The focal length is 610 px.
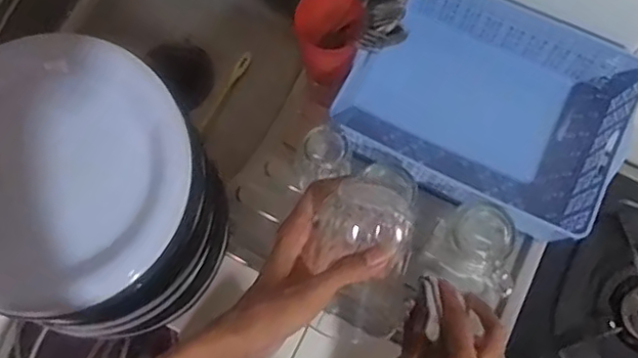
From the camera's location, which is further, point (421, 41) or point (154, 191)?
point (421, 41)

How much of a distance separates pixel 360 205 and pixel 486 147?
0.48 meters

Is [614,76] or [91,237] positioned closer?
[91,237]

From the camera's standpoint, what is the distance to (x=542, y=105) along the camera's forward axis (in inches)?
31.65

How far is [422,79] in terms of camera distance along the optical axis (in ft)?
2.72

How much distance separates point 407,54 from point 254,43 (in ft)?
0.73

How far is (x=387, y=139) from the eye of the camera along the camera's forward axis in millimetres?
719

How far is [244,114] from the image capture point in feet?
2.74

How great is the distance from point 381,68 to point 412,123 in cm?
8.9

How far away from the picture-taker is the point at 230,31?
34.99 inches

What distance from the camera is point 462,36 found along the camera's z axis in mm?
802

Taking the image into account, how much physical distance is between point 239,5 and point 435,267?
479 mm

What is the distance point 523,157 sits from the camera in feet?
2.70

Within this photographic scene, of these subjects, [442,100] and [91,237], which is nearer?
[91,237]

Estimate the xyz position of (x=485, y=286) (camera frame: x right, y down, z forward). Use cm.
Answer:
(18.4, 11.9, 68.3)

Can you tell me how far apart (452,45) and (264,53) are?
0.854 ft

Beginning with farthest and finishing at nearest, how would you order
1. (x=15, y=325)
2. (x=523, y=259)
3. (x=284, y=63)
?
(x=15, y=325) → (x=284, y=63) → (x=523, y=259)

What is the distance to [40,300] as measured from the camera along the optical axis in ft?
1.50

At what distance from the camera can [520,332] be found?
0.76m

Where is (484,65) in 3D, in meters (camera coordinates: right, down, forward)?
(0.220, -0.151, 0.811)

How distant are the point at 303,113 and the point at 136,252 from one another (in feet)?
1.07

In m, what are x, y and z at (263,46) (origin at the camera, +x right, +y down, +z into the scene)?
(-0.080, -0.191, 0.869)

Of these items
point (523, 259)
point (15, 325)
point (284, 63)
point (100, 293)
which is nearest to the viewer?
point (100, 293)
